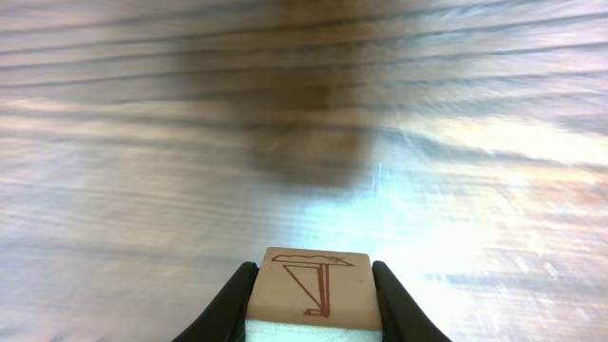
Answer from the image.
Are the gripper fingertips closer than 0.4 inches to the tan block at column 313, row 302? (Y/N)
N

